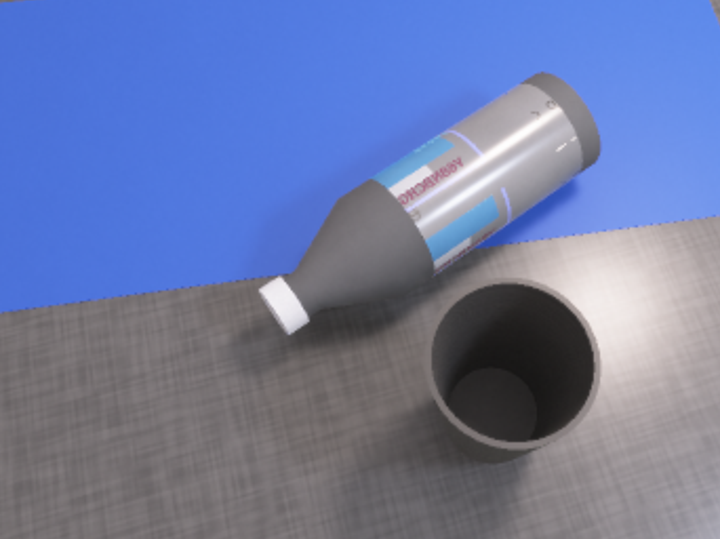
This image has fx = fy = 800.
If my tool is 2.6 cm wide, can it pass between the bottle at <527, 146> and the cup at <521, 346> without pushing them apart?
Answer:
yes
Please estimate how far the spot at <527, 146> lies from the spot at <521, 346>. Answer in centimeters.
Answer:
11.3 cm
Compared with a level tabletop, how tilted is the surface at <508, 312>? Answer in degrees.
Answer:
83 deg
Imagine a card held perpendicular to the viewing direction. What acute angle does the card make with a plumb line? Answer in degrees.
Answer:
66 deg
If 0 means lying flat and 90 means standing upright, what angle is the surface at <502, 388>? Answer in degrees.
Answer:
0 deg
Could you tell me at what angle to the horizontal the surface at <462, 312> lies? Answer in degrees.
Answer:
82 deg
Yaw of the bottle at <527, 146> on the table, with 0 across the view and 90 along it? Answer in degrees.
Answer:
35 deg
